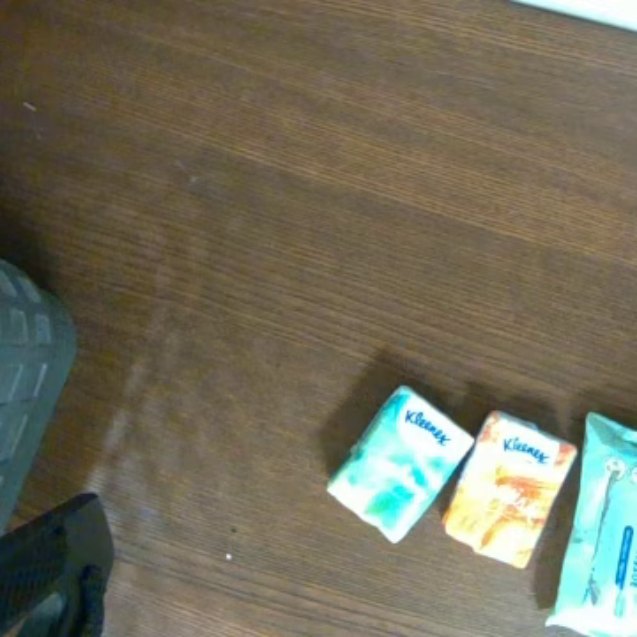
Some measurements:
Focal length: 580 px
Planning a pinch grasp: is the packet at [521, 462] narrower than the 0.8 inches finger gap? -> no
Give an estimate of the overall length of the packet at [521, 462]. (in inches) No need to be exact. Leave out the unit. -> 3
